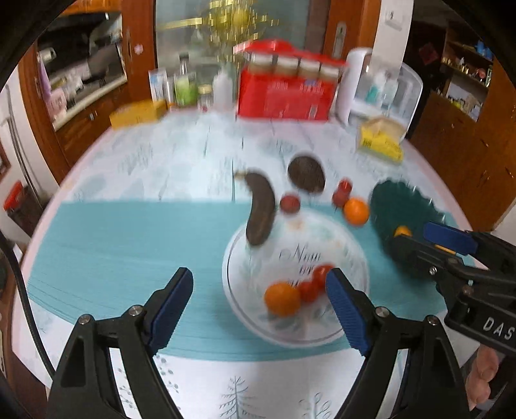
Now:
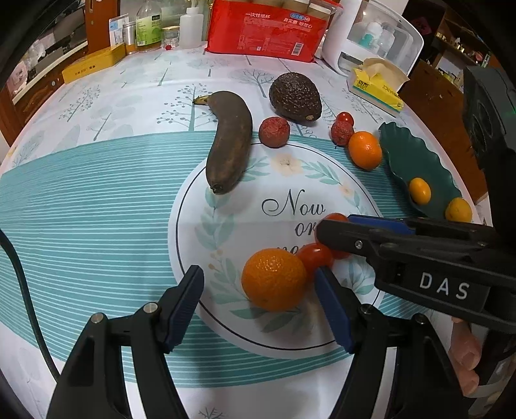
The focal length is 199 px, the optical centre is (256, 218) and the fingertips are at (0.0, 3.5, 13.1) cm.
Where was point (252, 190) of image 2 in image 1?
[274, 244]
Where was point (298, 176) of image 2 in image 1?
[305, 234]
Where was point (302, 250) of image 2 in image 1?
[301, 284]
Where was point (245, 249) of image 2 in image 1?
[267, 281]
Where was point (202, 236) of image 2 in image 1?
[243, 272]
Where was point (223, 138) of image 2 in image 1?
[256, 214]
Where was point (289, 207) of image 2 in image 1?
[296, 256]
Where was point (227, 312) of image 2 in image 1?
[255, 316]
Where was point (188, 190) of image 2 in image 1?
[234, 244]
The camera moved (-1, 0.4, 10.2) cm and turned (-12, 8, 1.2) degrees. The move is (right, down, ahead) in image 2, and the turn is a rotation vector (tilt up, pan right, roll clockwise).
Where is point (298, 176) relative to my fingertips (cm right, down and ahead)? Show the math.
Same point in image 1: (305, 234)
Lens distortion: small
Corrected for the turn = (305, 234) rotated by (12, -8, -1.2) degrees = (276, 191)
Disparity in x = 276 − 298 = -22 px
Pixels from centre = 276 − 256 = 20 px
Depth = (focal length × move right − pixels from centre × move ahead) / disparity = (199 × (-1) − 20 × 10.2) / (-22) = (-199 − 204) / (-22) = -403 / (-22) = 18.3 cm
Right of the camera ≈ 4.0 cm
Down from the camera ≈ -4.0 cm
Offset = (right, down, depth) − fingertips = (4.0, -4.0, 18.3) − (0.0, 3.5, 13.1) = (4.0, -7.5, 5.2) cm
Is that point where the fingertips would close? no
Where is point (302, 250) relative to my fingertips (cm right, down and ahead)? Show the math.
Same point in image 1: (301, 284)
Lens distortion: too large to triangulate
Depth ≈ 13.3 cm
Right of the camera = (x − centre x) × depth / focal length = (302 − 256) × 13.3 / 199 = 3.1 cm
Down from the camera = (y − centre y) × depth / focal length = (250 − 218) × 13.3 / 199 = 2.1 cm
Offset = (right, down, depth) − fingertips = (3.1, 2.1, 13.3) − (0.0, 3.5, 13.1) = (3.1, -1.4, 0.2) cm
Is that point where the fingertips would close? maybe
